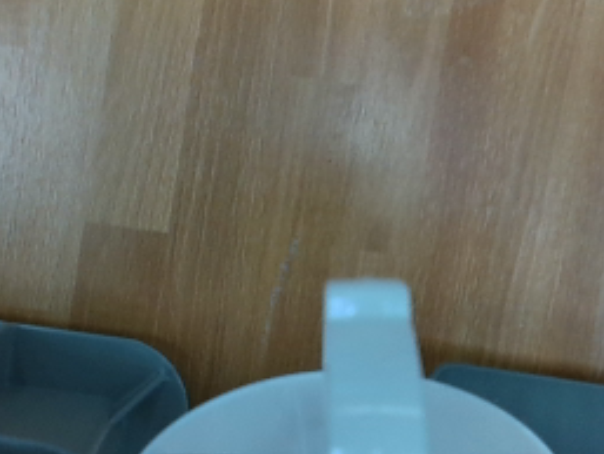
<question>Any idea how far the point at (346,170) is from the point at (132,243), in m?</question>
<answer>0.075 meters</answer>
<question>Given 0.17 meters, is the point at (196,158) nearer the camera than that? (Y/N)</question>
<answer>N</answer>
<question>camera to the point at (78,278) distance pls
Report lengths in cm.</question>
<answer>Somewhere near 23.7 centimeters.</answer>
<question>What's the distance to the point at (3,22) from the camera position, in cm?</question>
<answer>Estimated at 23.1 centimeters.</answer>
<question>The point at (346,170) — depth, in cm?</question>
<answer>Maybe 23.9 centimeters.</answer>
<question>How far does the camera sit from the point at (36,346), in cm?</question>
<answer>Around 22.4 centimeters.</answer>
